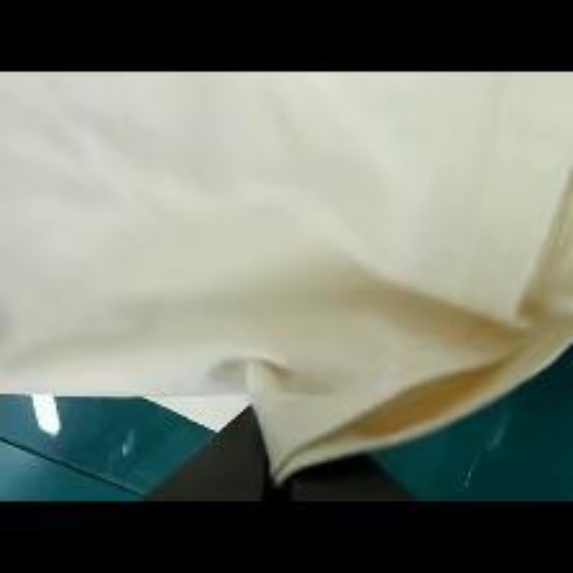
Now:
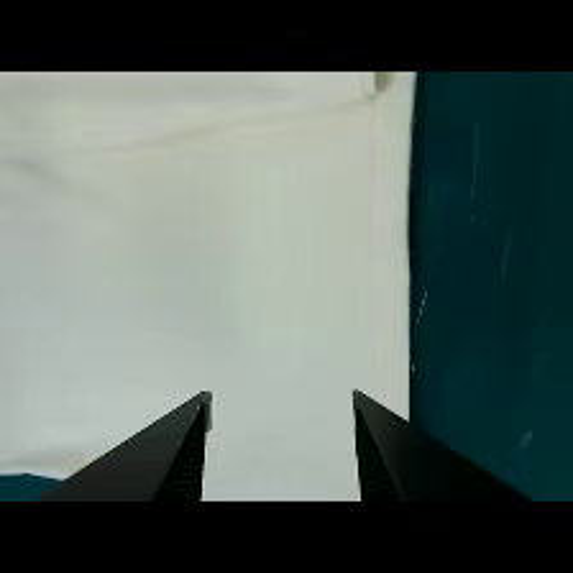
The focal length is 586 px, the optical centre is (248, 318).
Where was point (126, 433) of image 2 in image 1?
[182, 261]
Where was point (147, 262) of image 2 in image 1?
out of view
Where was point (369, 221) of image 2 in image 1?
out of view
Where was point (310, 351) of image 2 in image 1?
out of view
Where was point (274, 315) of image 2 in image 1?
out of view
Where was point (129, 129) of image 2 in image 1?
out of view
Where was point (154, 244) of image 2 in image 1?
out of view
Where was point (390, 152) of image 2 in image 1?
out of view
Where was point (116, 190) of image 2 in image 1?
out of view
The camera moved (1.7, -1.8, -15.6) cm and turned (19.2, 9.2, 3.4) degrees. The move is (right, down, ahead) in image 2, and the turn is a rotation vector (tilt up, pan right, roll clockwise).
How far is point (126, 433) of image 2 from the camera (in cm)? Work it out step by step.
Same point in image 1: (182, 261)
Lens distortion: small
With the camera's turn undone = (182, 261) rotated by (-19.2, -9.2, -3.4) degrees = (83, 469)
Shift in x = 83 - 126 = -43 px
Pixels from centre = 83 - 248 = -165 px
Depth = (focal length × move right - pixels from centre × move ahead) / shift = (586 × 1.7 - (-165) × (-15.6)) / (-43) = (996.2 - 2574) / (-43) = -1577.8 / (-43) = 36.7 cm
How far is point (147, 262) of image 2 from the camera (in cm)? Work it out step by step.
Same point in image 1: out of view, so can't triangulate
Depth by eye ≈ 32.3 cm
